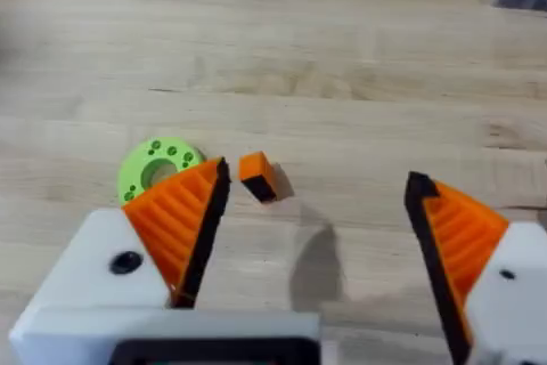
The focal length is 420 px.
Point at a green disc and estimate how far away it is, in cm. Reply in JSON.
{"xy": [164, 155], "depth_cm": 42.3}
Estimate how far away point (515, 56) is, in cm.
44.7
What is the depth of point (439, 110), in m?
0.434
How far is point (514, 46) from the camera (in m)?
0.452
